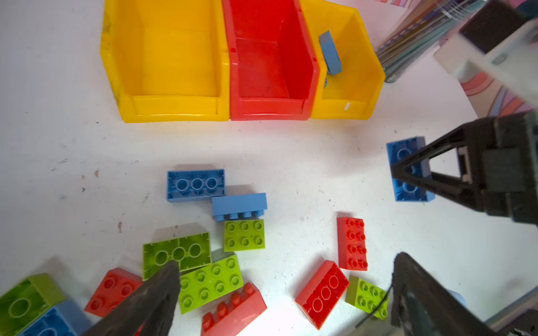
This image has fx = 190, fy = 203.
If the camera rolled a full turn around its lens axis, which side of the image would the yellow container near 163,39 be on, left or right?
left

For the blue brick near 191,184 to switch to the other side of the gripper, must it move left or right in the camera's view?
right

